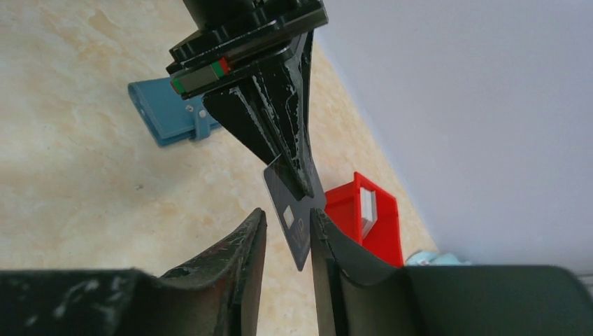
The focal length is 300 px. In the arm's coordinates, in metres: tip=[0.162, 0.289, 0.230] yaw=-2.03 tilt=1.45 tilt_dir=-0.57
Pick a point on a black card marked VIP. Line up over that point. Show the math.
Black card marked VIP: pixel (293, 208)
Where the gripper would land: (286, 212)
Error right in the picture ~ 0.008 m
Error up in the picture ~ 0.006 m
Picture right, in the arm's axes = (cos(yaw), sin(yaw)) = (cos(-2.03), sin(-2.03)) = (-0.443, -0.896)
Picture up, in the arm's axes = (-sin(yaw), cos(yaw)) = (0.896, -0.443)
Move = error right * picture right + error up * picture up = 0.008 * (-0.443, -0.896) + 0.006 * (0.896, -0.443) = (0.002, -0.010) m
New position = tip + move = (0.162, 0.289) + (0.002, -0.010) = (0.164, 0.279) m
Distance to move = sqrt(0.002**2 + (-0.010)**2) = 0.010 m
Lined up already (within 0.02 m)? 0.010 < 0.02, so yes
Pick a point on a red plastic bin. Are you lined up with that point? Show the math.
Red plastic bin: pixel (382, 243)
Where the gripper would land: (286, 212)
Error right in the picture ~ 0.364 m
Error up in the picture ~ 0.101 m (measured parallel to the ground, though from here the point appears below the landing spot)
Picture right, in the arm's axes = (cos(yaw), sin(yaw)) = (cos(-2.03), sin(-2.03)) = (-0.443, -0.896)
Picture up, in the arm's axes = (-sin(yaw), cos(yaw)) = (0.896, -0.443)
Move = error right * picture right + error up * picture up = 0.364 * (-0.443, -0.896) + 0.101 * (0.896, -0.443) = (-0.071, -0.371) m
New position = tip + move = (0.162, 0.289) + (-0.071, -0.371) = (0.091, -0.082) m
Distance to move = sqrt((-0.071)**2 + (-0.371)**2) = 0.378 m
Lined up (within 0.02 m)? 0.378 >= 0.02, so no
